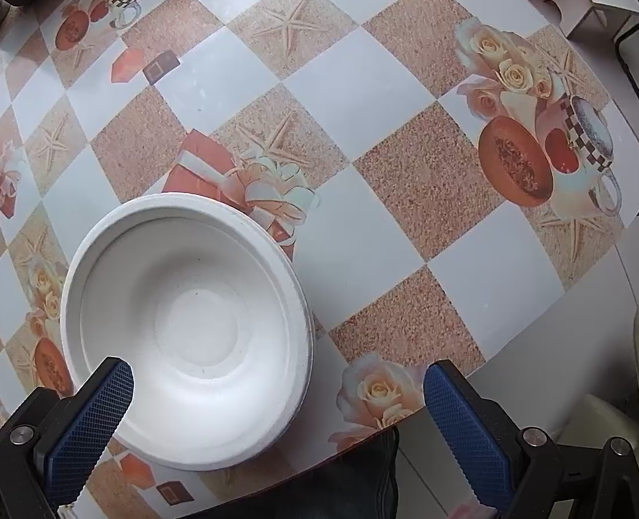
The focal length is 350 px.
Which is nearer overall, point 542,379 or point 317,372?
point 317,372

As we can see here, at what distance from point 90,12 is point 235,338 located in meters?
0.30

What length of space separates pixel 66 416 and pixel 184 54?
22.0cm

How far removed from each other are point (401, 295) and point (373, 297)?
0.047 ft

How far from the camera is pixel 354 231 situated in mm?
181

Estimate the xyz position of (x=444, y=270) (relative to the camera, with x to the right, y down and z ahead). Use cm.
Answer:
(6.5, 0.6, 17.5)

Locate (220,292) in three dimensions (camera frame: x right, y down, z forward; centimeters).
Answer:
(-5.2, 1.8, 18.1)

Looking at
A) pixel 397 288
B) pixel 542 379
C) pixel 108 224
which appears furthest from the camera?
pixel 542 379

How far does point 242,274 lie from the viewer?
0.566 ft

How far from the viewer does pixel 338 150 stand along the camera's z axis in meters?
0.18

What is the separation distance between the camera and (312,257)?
0.602 feet

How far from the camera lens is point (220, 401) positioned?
0.557 feet

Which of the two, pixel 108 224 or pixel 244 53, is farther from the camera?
pixel 244 53

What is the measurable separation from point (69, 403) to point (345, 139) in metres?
0.17

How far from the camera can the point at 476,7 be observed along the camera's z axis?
0.535ft

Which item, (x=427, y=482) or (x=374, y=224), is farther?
(x=427, y=482)

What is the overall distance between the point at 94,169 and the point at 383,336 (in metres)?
0.21

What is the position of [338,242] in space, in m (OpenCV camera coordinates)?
(0.010, -0.009, 0.182)

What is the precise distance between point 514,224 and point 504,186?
2.1cm

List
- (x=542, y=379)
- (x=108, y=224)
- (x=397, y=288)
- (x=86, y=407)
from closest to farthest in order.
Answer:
(x=86, y=407) → (x=108, y=224) → (x=397, y=288) → (x=542, y=379)

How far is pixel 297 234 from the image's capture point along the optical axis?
18.5cm

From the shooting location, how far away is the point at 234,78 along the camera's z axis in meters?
0.19

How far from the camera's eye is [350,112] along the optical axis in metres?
0.18
